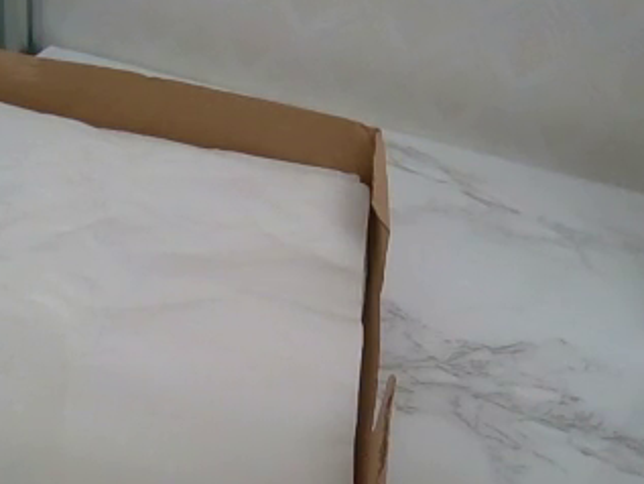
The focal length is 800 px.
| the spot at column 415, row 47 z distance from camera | 48.1 centimetres |
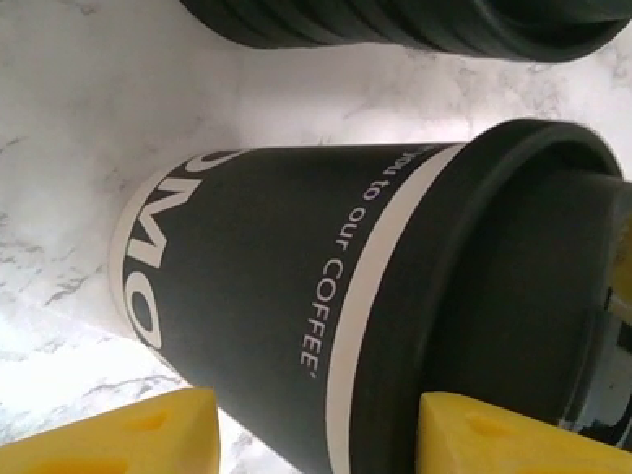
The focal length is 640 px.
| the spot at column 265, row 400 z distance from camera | 12.0 centimetres |
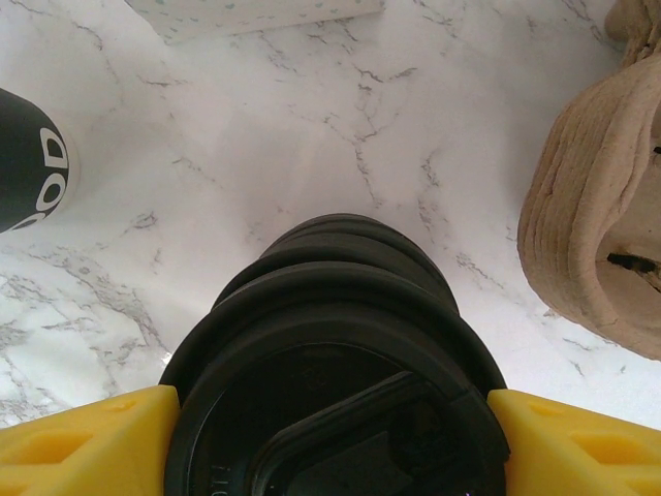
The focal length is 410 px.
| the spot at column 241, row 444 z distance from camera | 8.7 centimetres |
